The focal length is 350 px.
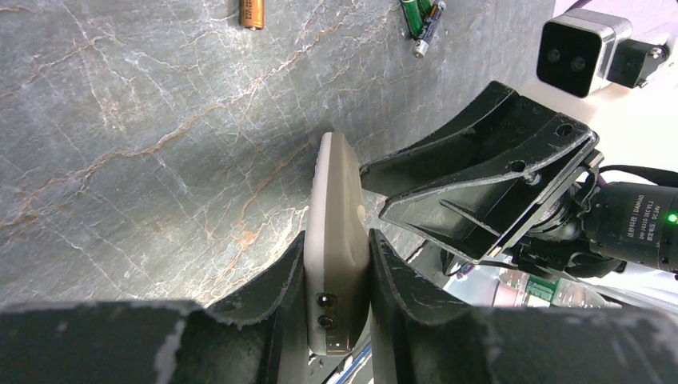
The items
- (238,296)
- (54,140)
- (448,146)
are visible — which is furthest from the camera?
(448,146)

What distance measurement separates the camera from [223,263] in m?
0.185

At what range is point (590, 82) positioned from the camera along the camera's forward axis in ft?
0.675

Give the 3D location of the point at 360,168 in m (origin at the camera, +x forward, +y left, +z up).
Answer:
(0.207, -0.010, 0.015)

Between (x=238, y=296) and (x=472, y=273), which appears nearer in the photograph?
(x=238, y=296)

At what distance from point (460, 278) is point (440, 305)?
1.689ft

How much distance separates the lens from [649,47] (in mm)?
187

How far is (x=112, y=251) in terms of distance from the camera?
0.139 m

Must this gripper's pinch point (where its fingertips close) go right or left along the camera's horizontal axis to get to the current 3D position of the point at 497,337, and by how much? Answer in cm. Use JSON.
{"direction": "right", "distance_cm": 1.7}

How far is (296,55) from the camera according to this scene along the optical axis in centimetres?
18.2

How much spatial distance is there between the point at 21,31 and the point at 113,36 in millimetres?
24

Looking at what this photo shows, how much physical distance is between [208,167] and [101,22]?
67mm

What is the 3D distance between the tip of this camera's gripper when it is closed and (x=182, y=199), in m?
0.074

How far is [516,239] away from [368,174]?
0.343ft

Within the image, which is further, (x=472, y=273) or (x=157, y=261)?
(x=472, y=273)

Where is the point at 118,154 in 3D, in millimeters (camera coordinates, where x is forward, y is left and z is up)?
(131, 86, 15)

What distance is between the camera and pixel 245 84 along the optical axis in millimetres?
165

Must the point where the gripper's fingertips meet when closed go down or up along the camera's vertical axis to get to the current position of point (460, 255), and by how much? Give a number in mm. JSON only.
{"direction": "down", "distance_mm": 20}

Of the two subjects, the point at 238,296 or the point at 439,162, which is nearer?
the point at 238,296

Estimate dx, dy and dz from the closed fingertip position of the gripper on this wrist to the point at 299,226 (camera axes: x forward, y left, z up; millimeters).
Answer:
(74, 27, -3)

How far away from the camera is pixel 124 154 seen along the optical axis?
0.434 feet

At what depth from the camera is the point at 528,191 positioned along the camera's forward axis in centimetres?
20.5

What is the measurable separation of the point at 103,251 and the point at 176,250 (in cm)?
3.0

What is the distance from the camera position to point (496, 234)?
0.688ft

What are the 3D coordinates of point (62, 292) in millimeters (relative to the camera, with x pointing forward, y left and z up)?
(129, 107, -38)

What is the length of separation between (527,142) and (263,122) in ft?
0.489

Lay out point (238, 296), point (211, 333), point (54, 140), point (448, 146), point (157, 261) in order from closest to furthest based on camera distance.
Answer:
1. point (211, 333)
2. point (238, 296)
3. point (54, 140)
4. point (157, 261)
5. point (448, 146)
